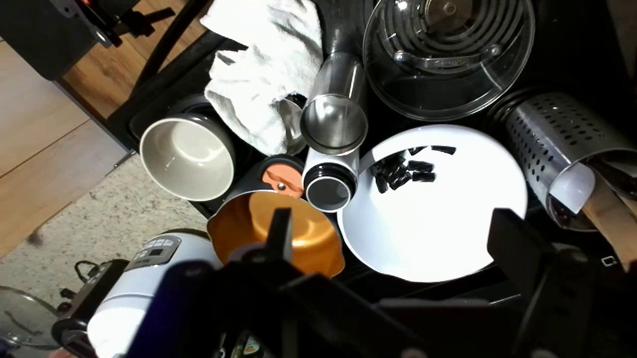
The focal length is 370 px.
The white bowl seen at (448, 219) is farther from the camera than the point at (414, 64) by 111 millimeters.
The point at (233, 227) is farther from the camera than the point at (228, 88) by 150 millimeters.
The point at (434, 207) is farther from the camera than the point at (234, 54) by 118 millimeters.
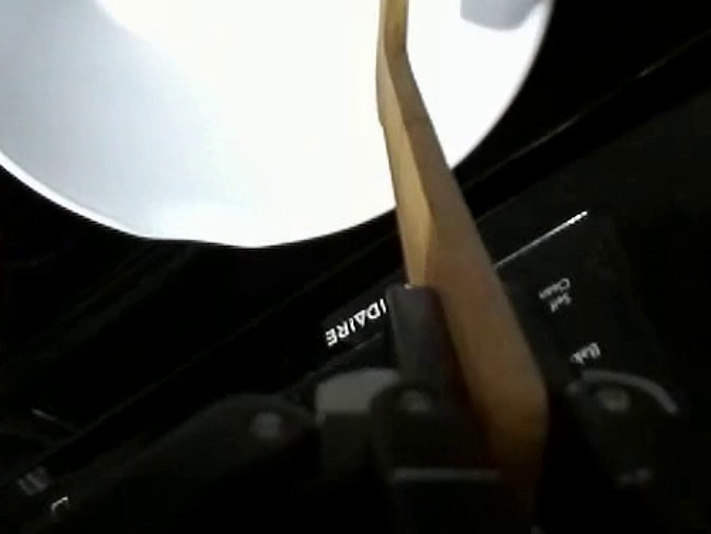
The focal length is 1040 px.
The bowl seen at (230, 111) is farther from the camera than the point at (581, 405) by 426 millimeters.
The point at (429, 48) is farther from the camera than the point at (701, 110) by 68 millimeters.
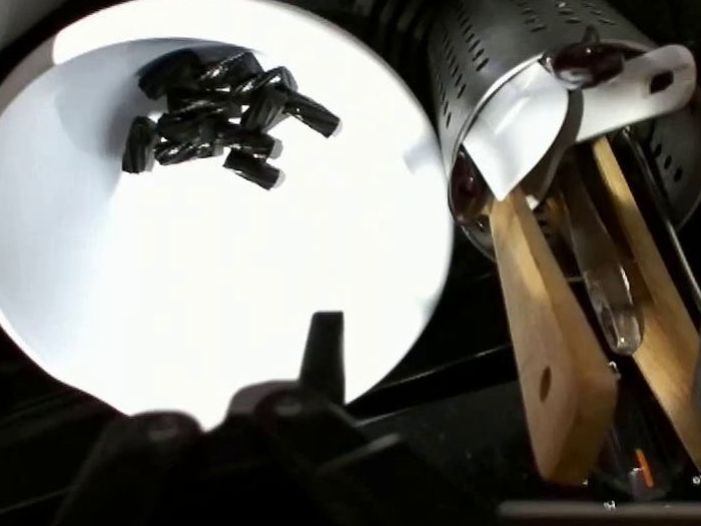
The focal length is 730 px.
The white bowl seen at (37, 198) is farther from the camera than the point at (363, 455) by 367 millimeters.
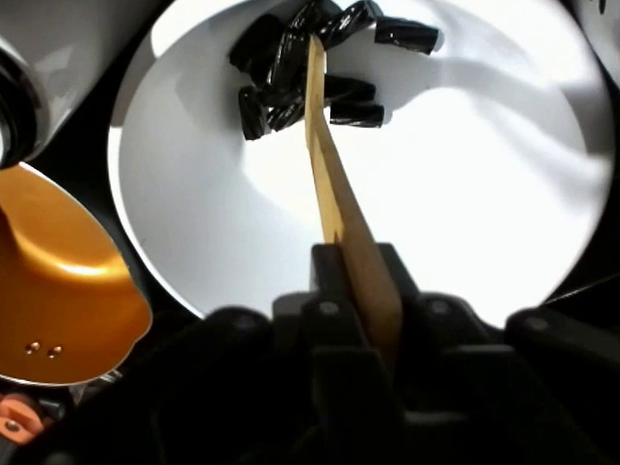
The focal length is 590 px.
The white bowl seen at (182, 193) is farther from the camera than the point at (120, 91) by 93 millimeters.
